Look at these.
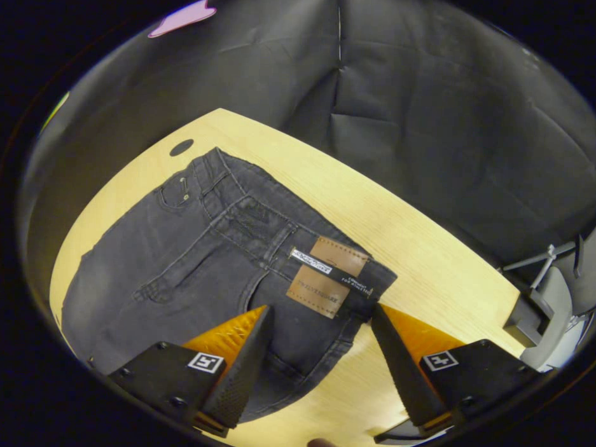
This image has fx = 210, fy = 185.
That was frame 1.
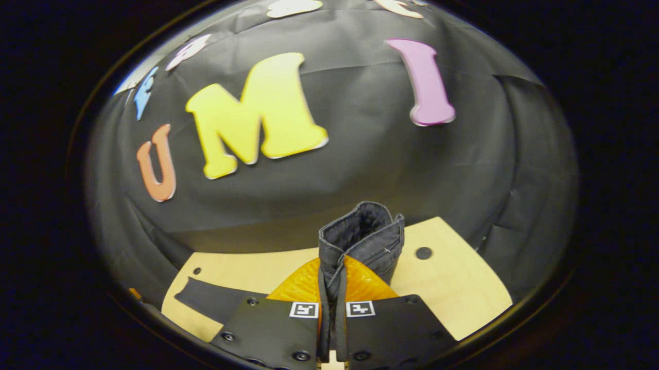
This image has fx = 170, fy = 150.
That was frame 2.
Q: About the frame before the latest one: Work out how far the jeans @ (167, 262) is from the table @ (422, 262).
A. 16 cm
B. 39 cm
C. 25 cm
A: C. 25 cm
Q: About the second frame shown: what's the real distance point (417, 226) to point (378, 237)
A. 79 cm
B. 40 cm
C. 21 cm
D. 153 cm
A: B. 40 cm
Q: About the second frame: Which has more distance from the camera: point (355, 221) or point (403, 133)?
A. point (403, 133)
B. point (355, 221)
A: A. point (403, 133)
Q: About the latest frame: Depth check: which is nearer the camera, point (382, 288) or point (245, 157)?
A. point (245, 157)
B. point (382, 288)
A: B. point (382, 288)
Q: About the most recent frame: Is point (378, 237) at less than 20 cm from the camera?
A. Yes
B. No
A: A. Yes
